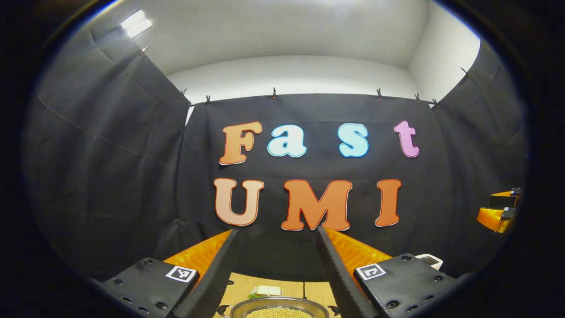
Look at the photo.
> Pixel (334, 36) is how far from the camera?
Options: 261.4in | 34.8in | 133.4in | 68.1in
68.1in
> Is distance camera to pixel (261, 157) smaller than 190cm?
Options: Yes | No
Yes
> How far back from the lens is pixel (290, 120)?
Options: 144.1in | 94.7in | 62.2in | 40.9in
40.9in
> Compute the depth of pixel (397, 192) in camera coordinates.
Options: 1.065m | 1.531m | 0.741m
0.741m
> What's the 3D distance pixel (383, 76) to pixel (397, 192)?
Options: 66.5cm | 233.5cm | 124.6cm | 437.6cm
233.5cm
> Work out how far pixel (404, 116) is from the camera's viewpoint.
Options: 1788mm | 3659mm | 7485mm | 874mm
874mm
